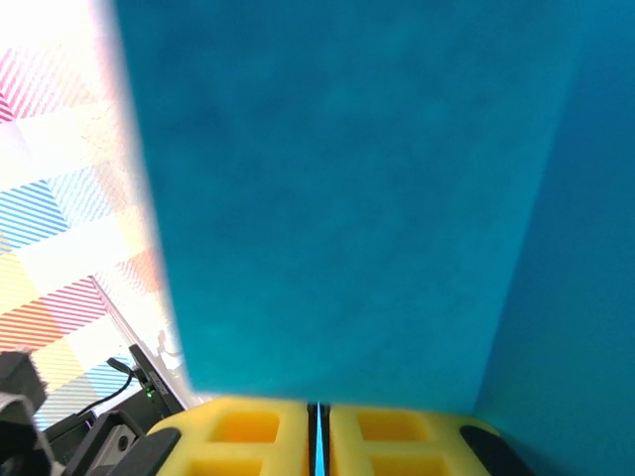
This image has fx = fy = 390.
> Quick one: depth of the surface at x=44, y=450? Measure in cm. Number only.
12.0
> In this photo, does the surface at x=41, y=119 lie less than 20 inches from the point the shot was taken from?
yes
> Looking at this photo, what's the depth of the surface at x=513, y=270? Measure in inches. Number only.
2.0
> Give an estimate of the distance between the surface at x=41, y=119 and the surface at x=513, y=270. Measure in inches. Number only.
14.5
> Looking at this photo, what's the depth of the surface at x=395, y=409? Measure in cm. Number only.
6.9
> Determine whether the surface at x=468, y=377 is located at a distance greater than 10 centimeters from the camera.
no
